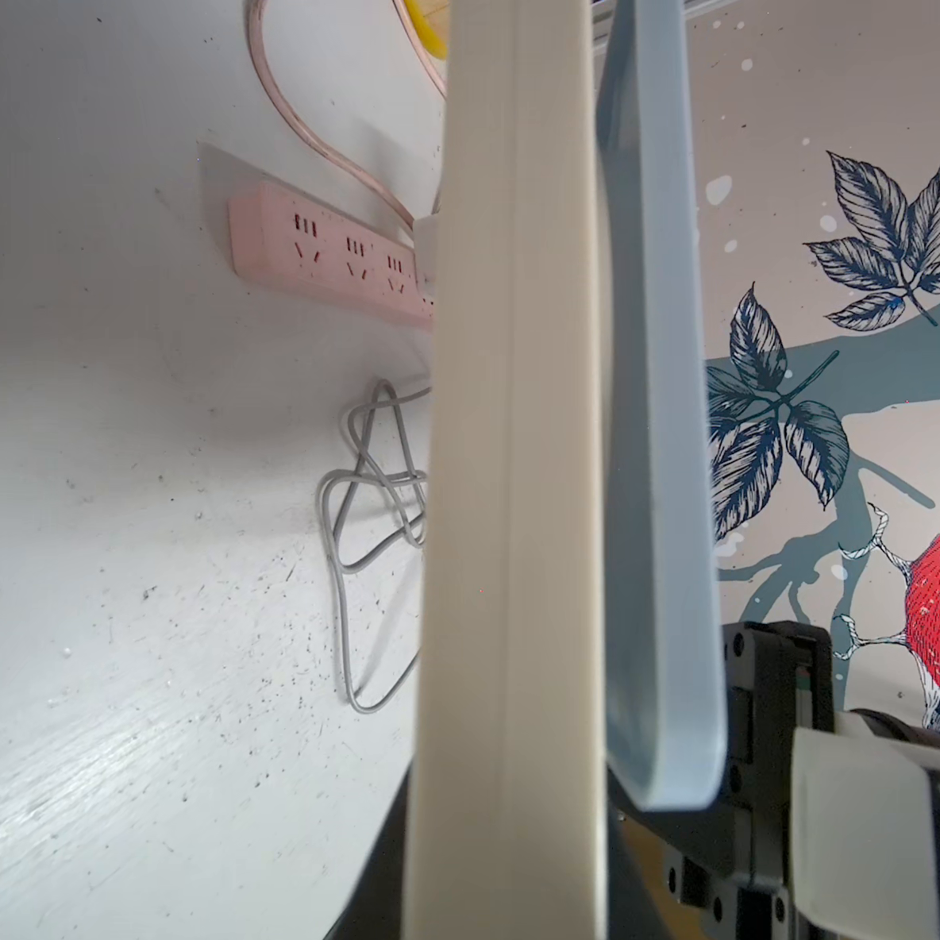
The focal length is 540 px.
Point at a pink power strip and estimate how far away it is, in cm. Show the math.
Pixel: (302, 249)
Edge pixels: (318, 299), (345, 217)
Apparent size = √((345 - 318)² + (299 - 217)²) = 86 px
Actual size ≈ 5.1 cm
Distance from the camera = focal length × actual size / apparent size = 540 × 5.1 / 86 = 32.0 cm
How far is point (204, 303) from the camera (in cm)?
26.9
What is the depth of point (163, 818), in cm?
23.7
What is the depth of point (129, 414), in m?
0.232
